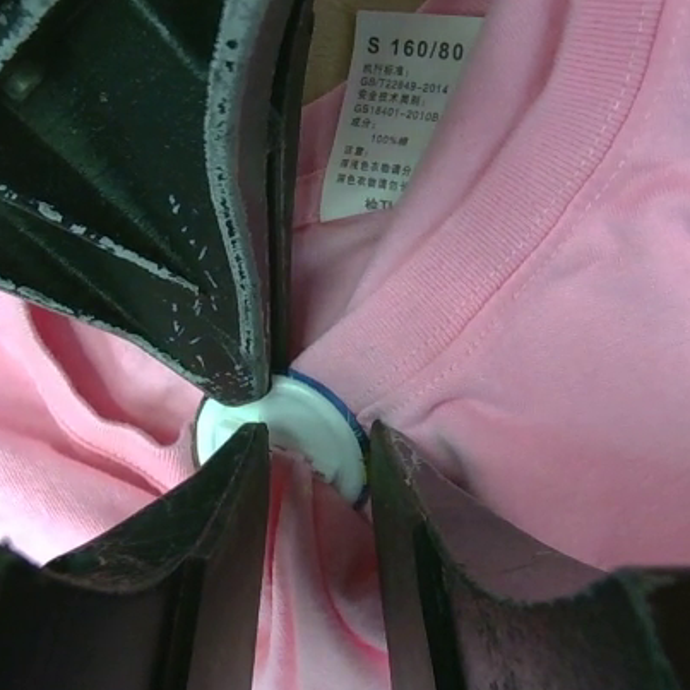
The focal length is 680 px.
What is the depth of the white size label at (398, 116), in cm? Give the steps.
Physical size: about 3.6 cm
Edge pixels: (380, 207), (420, 14)
Size in pixels = sqrt((420 - 380)^2 + (207 - 14)^2) = 197 px
Depth = focal length * physical size / size in pixels = 680 * 3.6 / 197 = 12.4 cm
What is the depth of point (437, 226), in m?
0.13
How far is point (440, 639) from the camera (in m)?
0.07
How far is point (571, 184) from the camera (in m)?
0.12
